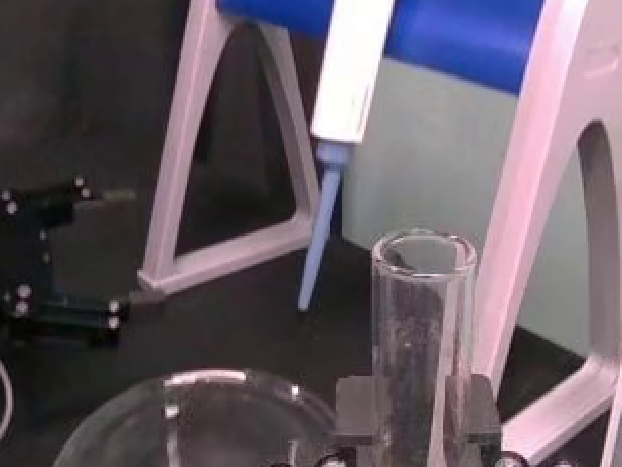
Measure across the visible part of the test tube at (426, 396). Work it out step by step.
Actual size ≈ 1.6 cm
Edges: (375, 396), (465, 396)
Apparent size = 465 - 375 = 90 px
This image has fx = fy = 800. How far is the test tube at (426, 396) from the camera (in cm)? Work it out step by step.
Depth = focal length × actual size / apparent size = 800 × 1.6 / 90 = 14.2 cm
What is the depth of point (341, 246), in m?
0.674
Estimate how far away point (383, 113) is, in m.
1.031
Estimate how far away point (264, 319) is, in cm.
56.8
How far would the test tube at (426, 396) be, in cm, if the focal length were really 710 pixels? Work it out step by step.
Depth = focal length × actual size / apparent size = 710 × 1.6 / 90 = 12.6 cm
